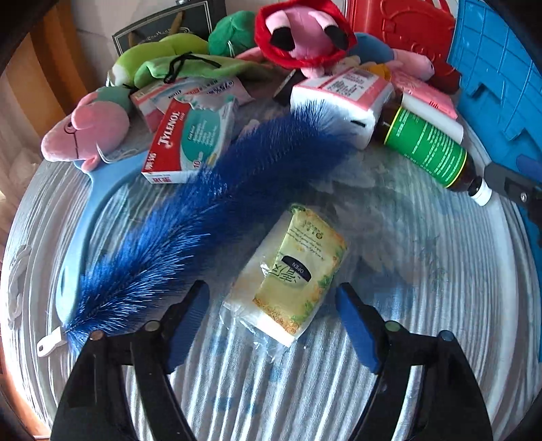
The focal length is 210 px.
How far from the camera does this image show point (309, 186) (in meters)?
0.17

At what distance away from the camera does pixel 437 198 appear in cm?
15.6

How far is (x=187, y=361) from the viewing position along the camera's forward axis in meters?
0.11

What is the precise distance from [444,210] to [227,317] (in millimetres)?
212

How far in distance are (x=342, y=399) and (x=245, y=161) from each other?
0.579 feet

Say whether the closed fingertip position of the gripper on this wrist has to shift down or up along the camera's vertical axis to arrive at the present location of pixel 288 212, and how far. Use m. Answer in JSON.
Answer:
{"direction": "up", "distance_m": 0.046}

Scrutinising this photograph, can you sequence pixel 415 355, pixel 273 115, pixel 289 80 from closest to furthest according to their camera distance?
pixel 415 355
pixel 289 80
pixel 273 115

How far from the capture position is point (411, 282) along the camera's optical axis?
12.4 cm

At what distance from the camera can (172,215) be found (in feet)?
0.41

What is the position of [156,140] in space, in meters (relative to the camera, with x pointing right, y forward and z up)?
(-0.101, 0.153, 0.079)

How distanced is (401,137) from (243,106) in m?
0.19

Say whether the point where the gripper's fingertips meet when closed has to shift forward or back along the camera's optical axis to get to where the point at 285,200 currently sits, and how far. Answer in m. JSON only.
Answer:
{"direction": "forward", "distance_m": 0.029}

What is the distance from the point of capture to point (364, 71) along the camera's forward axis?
18.1cm

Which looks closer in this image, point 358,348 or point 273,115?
point 358,348

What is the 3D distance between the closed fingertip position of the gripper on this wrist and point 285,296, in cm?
2.8

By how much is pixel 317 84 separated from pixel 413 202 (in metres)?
0.14

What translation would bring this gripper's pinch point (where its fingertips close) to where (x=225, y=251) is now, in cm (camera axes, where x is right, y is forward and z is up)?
(-3.1, 1.2, 1.9)

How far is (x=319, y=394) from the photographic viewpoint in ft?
0.32

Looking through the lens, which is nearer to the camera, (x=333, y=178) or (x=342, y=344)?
(x=342, y=344)

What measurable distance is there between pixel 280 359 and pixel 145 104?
282 millimetres

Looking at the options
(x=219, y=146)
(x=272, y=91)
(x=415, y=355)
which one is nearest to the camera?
(x=415, y=355)

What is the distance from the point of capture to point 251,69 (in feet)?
0.72

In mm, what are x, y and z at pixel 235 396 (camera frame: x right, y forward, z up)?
(-22, 98, -104)

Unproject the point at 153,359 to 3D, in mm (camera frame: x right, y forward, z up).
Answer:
(-40, 53, -44)

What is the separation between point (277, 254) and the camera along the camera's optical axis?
11.2 centimetres

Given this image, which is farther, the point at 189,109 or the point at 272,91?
the point at 272,91

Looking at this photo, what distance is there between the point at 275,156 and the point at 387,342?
5.52 inches
